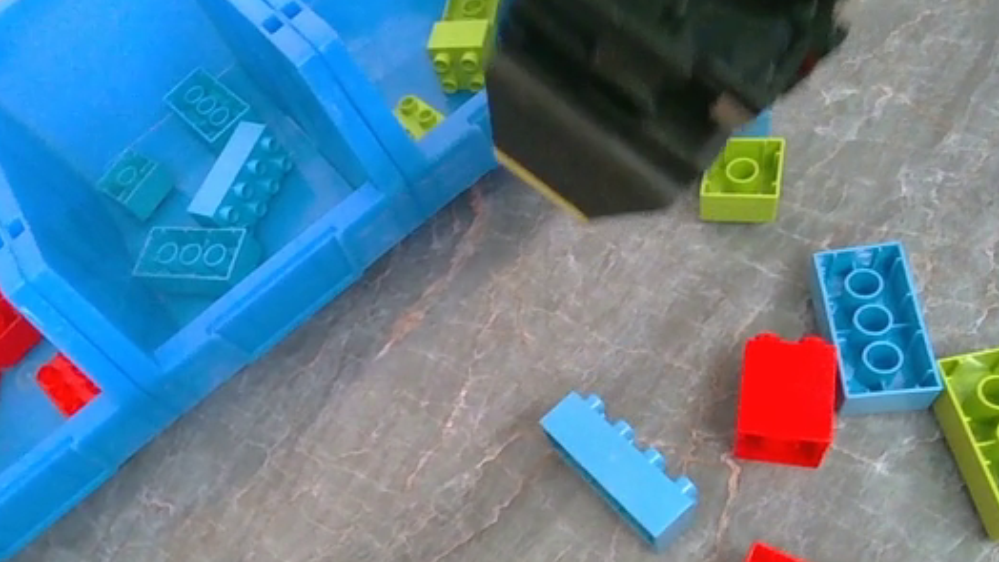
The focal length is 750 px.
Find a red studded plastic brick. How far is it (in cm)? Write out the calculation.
Location: (786, 404)
Edge pixels: (781, 464), (793, 341)
Apparent size = √((793 - 781)² + (464 - 341)²) = 124 px
Physical size ≈ 4.8 cm
Depth = focal length × physical size / apparent size = 750 × 4.8 / 124 = 29.0 cm
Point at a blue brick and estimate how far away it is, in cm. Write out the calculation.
Location: (654, 503)
Edge pixels: (560, 404), (683, 526)
Apparent size = √((683 - 560)² + (526 - 404)²) = 173 px
Physical size ≈ 6.5 cm
Depth = focal length × physical size / apparent size = 750 × 6.5 / 173 = 28.2 cm
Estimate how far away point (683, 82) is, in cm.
16.0
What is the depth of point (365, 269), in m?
0.367
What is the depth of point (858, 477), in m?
0.283
